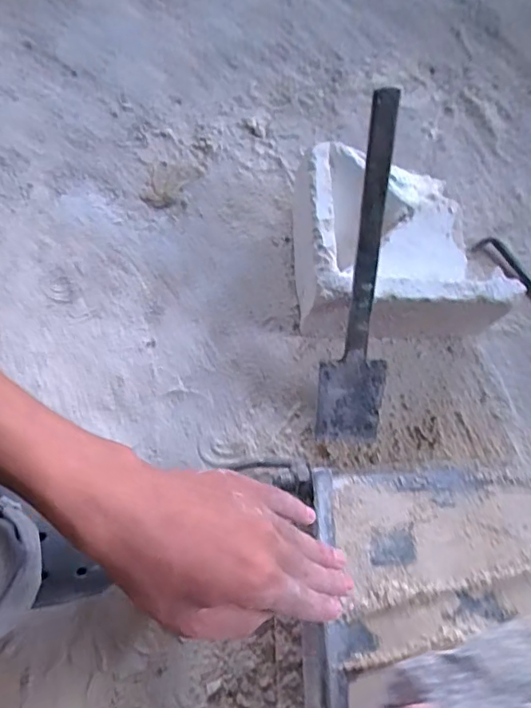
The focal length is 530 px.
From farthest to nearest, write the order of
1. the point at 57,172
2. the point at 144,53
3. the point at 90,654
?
the point at 144,53, the point at 57,172, the point at 90,654

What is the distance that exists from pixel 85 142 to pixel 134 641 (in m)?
0.526

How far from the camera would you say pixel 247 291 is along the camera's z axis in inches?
22.69

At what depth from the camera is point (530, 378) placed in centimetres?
59.1

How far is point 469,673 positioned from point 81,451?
0.914ft

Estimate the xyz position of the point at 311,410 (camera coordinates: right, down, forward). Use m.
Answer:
(0.047, 0.058, 0.554)

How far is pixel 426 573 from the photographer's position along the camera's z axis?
39.4cm

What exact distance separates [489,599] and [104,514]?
29.5 cm

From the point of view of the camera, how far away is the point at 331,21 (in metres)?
0.737

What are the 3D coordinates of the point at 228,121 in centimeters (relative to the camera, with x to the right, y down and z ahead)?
(-4.6, -28.9, 66.0)

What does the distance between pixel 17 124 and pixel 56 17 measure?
16.4 cm

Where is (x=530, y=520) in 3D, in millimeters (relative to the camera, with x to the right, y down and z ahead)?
(204, 128, 413)

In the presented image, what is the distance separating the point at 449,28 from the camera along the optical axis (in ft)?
2.454

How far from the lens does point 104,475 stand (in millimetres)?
270

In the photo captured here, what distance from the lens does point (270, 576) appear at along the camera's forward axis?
27.9cm

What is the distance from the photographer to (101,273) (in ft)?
1.850

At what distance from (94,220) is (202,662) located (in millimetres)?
455

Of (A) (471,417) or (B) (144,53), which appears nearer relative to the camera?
(A) (471,417)

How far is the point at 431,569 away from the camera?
39.6 centimetres

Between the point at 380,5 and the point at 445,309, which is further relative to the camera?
the point at 380,5

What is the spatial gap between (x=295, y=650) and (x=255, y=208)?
17.92 inches

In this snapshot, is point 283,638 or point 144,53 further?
point 144,53

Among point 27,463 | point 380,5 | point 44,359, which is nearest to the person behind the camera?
point 27,463
